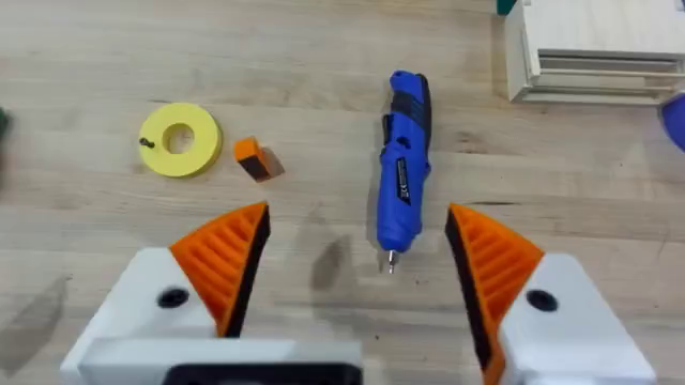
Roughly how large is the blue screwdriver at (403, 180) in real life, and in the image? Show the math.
Real size ≈ 20.3 cm
Edges: (399, 255), (410, 72)
Size in the image = sqrt((410 - 399)^2 + (255 - 72)^2) = 183 px
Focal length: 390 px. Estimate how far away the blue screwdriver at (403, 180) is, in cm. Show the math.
Depth = focal length * real size / size in the image = 390 * 20.3 / 183 = 43.3 cm
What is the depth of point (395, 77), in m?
0.443
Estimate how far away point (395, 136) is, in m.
0.422
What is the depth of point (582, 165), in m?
0.452
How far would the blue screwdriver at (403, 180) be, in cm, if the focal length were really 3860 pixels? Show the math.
Depth = focal length * real size / size in the image = 3860 * 20.3 / 183 = 428.2 cm
